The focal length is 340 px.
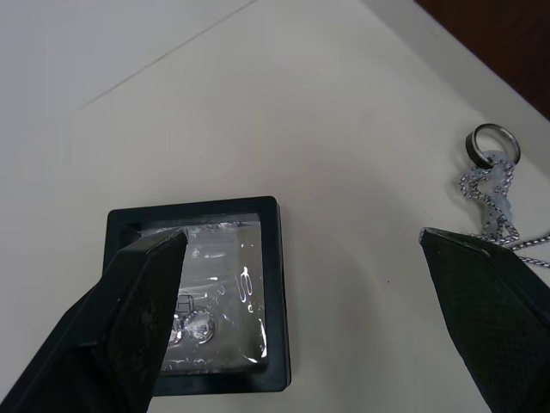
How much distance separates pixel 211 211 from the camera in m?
0.133

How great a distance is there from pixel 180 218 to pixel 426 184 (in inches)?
4.11

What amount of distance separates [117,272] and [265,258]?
0.065 meters

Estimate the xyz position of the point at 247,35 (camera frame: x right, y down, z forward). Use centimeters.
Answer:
(-1.5, -9.2, 18.4)

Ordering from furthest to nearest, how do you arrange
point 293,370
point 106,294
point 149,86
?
point 149,86
point 293,370
point 106,294

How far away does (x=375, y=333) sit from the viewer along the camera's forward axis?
0.125 metres

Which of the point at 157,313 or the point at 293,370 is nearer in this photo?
the point at 157,313

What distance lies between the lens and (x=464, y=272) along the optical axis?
7.9 cm

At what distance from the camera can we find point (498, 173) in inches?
5.43

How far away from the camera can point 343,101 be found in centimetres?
16.3

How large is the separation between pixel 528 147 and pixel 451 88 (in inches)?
1.67

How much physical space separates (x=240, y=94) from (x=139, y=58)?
6.5cm

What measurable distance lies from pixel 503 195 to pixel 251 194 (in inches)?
4.08

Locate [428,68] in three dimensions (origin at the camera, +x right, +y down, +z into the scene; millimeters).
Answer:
(75, -66, 164)

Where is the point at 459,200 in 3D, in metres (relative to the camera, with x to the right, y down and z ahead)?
(0.078, -0.002, 0.143)

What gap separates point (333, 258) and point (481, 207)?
0.066 m

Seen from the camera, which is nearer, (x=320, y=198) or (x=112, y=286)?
(x=112, y=286)

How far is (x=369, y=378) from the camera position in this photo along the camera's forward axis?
11.9 cm

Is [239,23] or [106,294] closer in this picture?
[106,294]

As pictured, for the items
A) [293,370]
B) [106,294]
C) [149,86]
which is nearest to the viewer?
[106,294]

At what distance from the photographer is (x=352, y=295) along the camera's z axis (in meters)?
0.132

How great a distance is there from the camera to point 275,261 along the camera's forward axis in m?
0.126

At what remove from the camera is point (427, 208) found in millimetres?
143
